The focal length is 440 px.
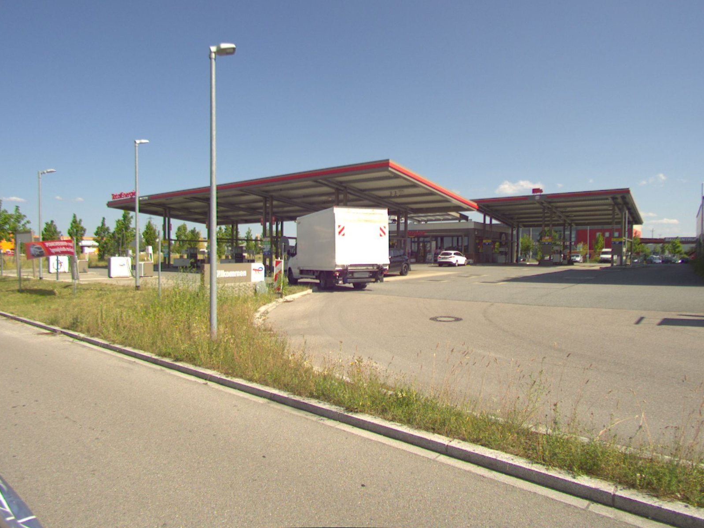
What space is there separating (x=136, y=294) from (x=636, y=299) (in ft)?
52.5

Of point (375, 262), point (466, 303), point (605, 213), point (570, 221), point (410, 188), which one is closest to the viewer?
point (466, 303)

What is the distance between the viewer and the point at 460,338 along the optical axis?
8.63 metres

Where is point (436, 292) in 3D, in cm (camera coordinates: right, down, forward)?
(338, 111, 1760)

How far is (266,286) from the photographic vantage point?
1302cm

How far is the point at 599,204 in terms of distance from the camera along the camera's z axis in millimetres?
42912

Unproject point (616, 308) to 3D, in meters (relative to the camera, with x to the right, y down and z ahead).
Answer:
(7.04, 1.15, 11.91)

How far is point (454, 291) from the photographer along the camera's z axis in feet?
59.0

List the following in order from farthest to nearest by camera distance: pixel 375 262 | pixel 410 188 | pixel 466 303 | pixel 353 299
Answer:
pixel 410 188, pixel 375 262, pixel 353 299, pixel 466 303

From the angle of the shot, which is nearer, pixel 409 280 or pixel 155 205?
pixel 409 280

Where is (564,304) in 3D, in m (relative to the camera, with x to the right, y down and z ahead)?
(6.22, 1.16, 13.07)

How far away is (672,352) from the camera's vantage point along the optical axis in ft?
22.8

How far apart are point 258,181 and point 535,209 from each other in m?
31.0

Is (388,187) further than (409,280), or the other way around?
(388,187)

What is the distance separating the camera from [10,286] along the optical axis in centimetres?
2040

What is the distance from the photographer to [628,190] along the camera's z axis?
122ft

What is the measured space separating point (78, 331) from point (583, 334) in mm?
10509

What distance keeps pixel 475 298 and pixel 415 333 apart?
6.80 meters

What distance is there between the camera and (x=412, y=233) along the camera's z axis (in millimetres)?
51031

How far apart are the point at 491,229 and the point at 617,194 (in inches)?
499

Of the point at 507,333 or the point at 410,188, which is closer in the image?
the point at 507,333

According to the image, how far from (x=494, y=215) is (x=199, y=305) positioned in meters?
46.4

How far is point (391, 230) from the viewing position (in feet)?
55.6
